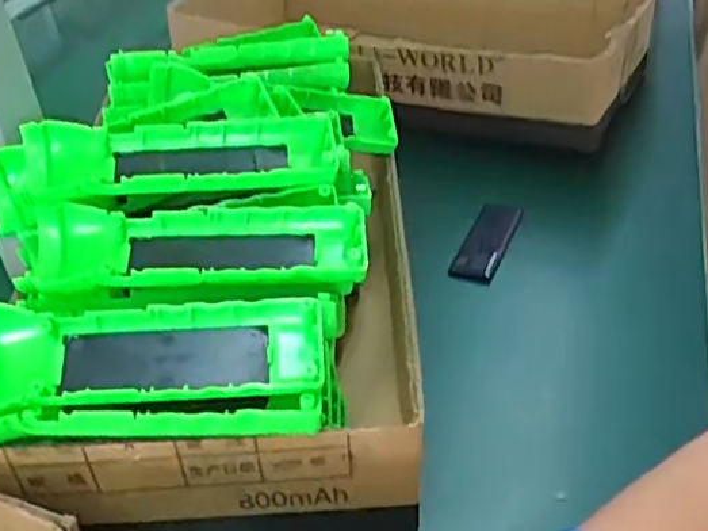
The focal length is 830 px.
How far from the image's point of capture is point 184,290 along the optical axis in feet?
1.281

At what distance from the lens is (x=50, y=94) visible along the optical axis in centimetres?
153.2

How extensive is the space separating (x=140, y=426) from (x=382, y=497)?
4.63 inches

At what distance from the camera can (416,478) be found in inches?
14.93

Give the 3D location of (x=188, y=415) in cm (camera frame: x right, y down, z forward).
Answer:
(-6.9, 6.2, 34.3)

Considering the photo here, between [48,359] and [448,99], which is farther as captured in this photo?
[448,99]

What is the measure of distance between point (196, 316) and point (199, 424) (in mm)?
50

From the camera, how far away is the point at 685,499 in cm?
35.3

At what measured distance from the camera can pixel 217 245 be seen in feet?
1.371

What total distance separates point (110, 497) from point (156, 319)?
0.288 feet

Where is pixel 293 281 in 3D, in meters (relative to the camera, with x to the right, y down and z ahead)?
(-0.029, 0.007, 0.388)

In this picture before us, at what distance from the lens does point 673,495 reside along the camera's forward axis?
13.93 inches

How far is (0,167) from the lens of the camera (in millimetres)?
443

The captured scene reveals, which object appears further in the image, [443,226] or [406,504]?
[443,226]

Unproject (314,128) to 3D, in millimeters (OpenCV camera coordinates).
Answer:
(-21, -74, 445)

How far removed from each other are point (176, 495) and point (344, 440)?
3.32 inches

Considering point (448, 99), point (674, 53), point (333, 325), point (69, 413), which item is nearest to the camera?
point (69, 413)

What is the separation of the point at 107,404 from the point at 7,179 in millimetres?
166

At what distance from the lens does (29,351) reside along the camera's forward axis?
0.365 metres

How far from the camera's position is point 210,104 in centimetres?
47.7

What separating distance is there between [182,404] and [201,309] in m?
0.043

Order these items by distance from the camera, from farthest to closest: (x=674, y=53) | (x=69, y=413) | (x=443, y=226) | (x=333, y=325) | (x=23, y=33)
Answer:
(x=23, y=33)
(x=674, y=53)
(x=443, y=226)
(x=333, y=325)
(x=69, y=413)

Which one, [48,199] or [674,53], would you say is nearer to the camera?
[48,199]
